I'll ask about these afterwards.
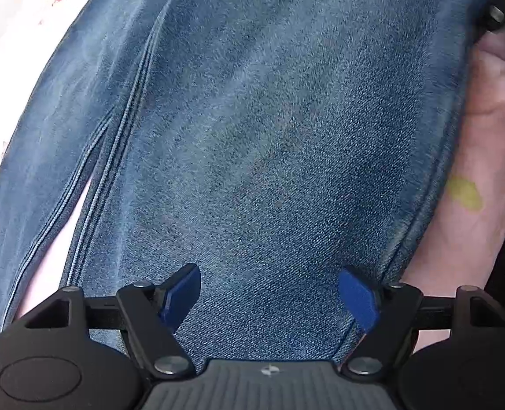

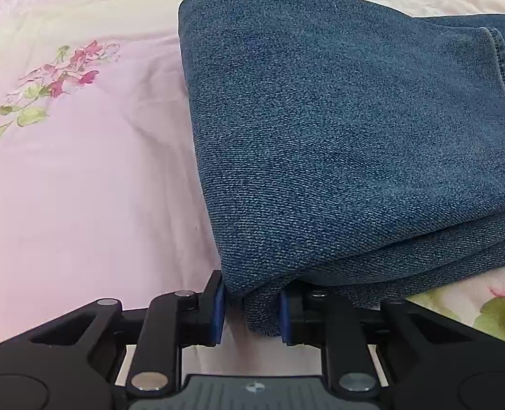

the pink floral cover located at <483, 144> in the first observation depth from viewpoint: 0.127 m
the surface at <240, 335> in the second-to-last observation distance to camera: 0.157 m
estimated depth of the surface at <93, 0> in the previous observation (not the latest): 0.275 m
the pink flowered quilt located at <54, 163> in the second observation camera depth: 0.210 m
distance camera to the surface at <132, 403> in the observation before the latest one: 0.050 m
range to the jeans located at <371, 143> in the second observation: 0.146 m
